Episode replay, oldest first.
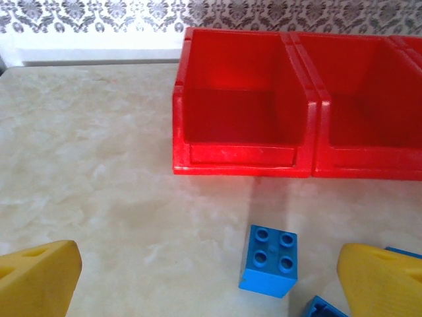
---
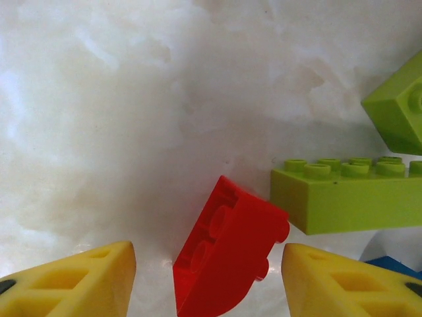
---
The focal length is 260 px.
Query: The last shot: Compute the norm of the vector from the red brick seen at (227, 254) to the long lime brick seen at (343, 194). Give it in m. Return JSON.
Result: {"answer_m": 0.045}
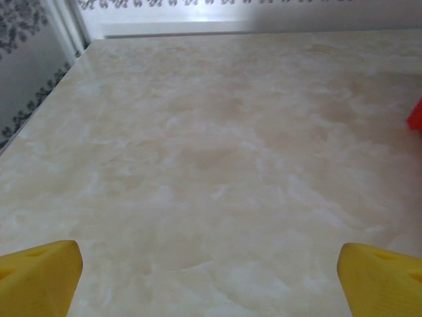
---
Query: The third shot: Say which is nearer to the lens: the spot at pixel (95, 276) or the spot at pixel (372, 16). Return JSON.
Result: {"answer": "spot at pixel (95, 276)"}
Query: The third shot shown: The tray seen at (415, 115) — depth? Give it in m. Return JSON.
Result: {"answer_m": 0.243}
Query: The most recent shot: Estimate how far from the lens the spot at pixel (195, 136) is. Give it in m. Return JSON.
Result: {"answer_m": 0.265}
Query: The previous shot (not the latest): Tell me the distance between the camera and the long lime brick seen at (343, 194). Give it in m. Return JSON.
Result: {"answer_m": 0.090}
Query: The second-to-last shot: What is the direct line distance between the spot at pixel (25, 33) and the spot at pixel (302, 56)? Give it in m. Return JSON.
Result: {"answer_m": 0.111}
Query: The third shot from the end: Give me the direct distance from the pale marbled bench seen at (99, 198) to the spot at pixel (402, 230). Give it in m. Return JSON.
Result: {"answer_m": 0.268}
